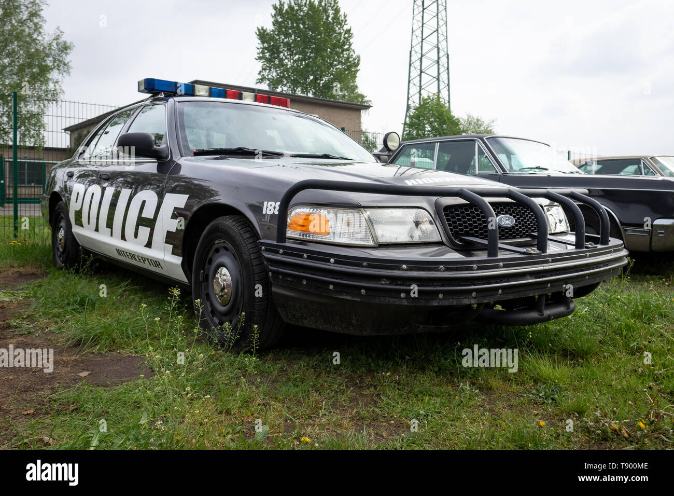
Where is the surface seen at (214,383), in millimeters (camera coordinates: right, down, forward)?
(-611, 676, 2547)

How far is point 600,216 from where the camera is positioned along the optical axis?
300 cm

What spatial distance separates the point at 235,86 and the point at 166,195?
2061 centimetres

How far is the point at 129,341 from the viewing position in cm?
317

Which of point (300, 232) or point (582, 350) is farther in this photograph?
point (582, 350)

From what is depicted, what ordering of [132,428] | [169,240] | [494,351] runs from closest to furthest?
[132,428]
[494,351]
[169,240]

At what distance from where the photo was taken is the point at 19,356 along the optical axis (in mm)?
2957

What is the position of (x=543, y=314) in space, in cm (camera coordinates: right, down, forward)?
(104, 34, 257)

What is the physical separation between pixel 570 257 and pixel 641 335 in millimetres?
1149

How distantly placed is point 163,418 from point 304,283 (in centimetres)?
83

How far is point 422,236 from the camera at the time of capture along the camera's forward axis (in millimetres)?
2459

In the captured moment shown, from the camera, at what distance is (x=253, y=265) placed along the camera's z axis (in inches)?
107

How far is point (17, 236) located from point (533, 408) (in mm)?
7654

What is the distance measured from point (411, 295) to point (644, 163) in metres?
7.86

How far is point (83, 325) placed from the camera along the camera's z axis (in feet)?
10.9

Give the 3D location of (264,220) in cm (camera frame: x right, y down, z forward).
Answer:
(-38, -14, 269)

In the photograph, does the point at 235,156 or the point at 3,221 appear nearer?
the point at 235,156

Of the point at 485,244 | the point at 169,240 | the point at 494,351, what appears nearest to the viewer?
the point at 485,244

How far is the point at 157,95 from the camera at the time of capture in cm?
447

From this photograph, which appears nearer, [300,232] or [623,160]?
[300,232]

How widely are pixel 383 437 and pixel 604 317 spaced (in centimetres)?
224

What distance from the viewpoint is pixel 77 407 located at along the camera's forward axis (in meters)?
2.33

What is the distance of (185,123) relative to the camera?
3674 millimetres
